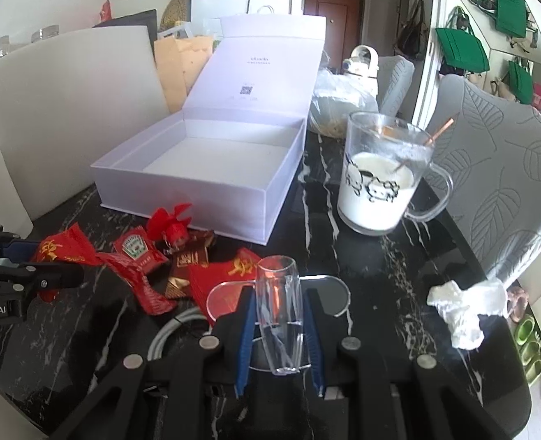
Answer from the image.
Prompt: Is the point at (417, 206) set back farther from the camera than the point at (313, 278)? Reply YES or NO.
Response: YES

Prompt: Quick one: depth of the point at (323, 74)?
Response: 420 mm

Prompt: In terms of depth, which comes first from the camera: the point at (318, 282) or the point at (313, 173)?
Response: the point at (318, 282)

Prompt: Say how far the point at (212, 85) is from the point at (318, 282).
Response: 393 mm

